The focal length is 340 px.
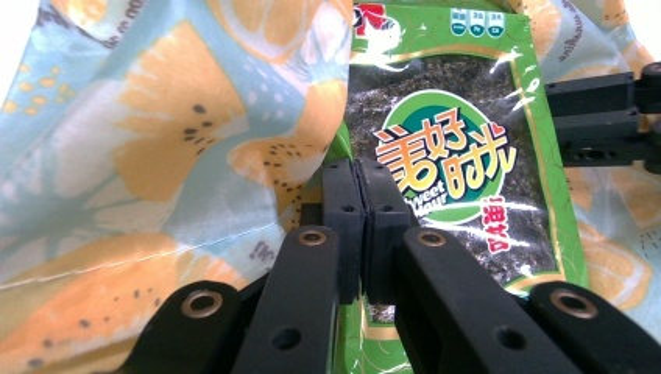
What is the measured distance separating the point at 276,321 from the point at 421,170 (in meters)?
0.082

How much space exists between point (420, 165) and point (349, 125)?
29mm

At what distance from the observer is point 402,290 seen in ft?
0.247

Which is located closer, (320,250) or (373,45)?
(320,250)

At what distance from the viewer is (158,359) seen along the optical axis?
0.156 feet

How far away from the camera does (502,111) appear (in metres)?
0.133

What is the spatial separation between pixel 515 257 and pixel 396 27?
0.316 ft

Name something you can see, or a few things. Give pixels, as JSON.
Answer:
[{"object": "cloth", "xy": [155, 156]}]

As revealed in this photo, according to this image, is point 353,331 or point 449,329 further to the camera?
point 353,331

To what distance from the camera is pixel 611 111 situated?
0.144 m

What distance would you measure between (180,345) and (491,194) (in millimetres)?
113

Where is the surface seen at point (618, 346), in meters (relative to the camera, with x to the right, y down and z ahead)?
(0.042, 0.023, 0.049)

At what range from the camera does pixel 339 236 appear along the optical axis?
3.14 inches

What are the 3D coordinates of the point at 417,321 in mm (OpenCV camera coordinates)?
(18, 27, 68)

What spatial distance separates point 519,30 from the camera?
0.146 m

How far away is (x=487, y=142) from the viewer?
0.422 ft

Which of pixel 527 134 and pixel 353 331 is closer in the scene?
pixel 353 331

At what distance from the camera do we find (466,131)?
0.419 ft
